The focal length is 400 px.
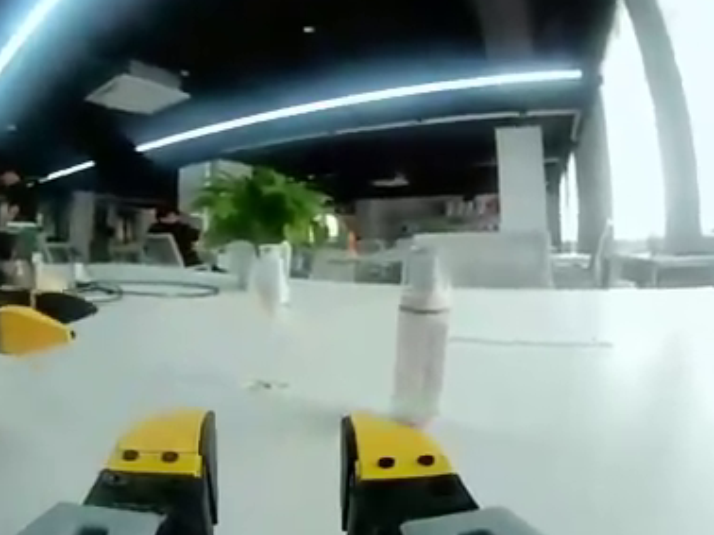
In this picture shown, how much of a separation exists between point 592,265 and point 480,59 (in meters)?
2.213

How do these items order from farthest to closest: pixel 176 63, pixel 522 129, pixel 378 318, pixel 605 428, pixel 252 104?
pixel 522 129, pixel 252 104, pixel 176 63, pixel 378 318, pixel 605 428

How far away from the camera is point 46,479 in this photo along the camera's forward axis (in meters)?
0.135

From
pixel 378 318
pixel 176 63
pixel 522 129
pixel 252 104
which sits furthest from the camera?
pixel 522 129

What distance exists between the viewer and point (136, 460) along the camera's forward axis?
7.3 cm

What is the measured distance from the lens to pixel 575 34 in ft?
9.218

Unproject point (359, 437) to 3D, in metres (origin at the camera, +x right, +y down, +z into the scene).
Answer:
(0.002, 0.042, 0.094)

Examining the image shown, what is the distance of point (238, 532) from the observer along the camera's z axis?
140mm

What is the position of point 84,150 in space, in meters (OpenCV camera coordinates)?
(-3.784, -1.594, 4.483)

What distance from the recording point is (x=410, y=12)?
8.889ft

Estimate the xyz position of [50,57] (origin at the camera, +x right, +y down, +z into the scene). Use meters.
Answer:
(-2.855, -1.961, 2.570)

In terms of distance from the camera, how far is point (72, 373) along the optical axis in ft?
0.946

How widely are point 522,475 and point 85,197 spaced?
616.2 centimetres

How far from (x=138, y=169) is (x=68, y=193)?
1.219 m

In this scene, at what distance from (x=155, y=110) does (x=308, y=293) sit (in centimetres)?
401.3

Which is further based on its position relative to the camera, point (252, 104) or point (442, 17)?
point (252, 104)

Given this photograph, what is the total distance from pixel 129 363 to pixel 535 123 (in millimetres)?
5516

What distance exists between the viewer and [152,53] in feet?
9.669

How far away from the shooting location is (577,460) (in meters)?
0.192

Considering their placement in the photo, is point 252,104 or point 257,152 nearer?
point 252,104

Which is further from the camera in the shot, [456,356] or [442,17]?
[442,17]

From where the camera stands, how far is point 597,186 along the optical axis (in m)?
3.981

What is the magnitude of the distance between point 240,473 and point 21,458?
4.95 inches
